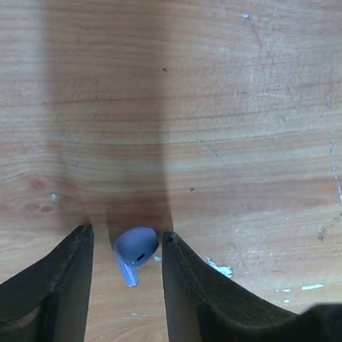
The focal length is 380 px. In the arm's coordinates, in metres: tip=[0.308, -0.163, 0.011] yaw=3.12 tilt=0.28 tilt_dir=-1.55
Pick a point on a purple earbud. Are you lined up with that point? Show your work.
Purple earbud: at (137, 247)
Going straight down, the gripper lands at: (124, 237)
Gap right in the picture ≈ 0.006 m
Gap up in the picture ≈ -0.003 m
Picture right, in the arm's axes = (cos(yaw), sin(yaw)) = (cos(3.12), sin(3.12)) = (-1.000, 0.022)
Picture up, in the arm's axes = (-sin(yaw), cos(yaw)) = (-0.022, -1.000)
Move = gap right * picture right + gap up * picture up = 0.006 * (-1.000, 0.022) + (-0.003) * (-0.022, -1.000) = (-0.006, 0.003) m
Goal = tip + move = (0.308, -0.163) + (-0.006, 0.003) = (0.302, -0.160) m
Length of the move = sqrt((-0.006)^2 + 0.003^2) = 0.007 m
Lined up (within 0.02 m)? 0.007 < 0.02, so yes
